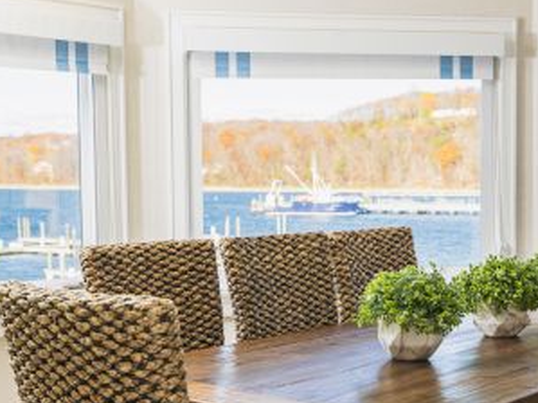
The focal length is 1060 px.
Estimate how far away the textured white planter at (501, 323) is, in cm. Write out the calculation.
Edges: (473, 321), (530, 319)
True span ≈ 16.8 cm
Span in the image = √((530 - 473)² + (321 - 319)²) = 57 px
Depth = focal length × true span / span in the image = 1060 × 16.8 / 57 = 312.4 cm
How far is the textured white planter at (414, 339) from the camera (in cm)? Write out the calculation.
Edges: (377, 328), (442, 342)
True span ≈ 17.3 cm
Span in the image = √((442 - 377)² + (342 - 328)²) = 66 px
Depth = focal length × true span / span in the image = 1060 × 17.3 / 66 = 277.8 cm
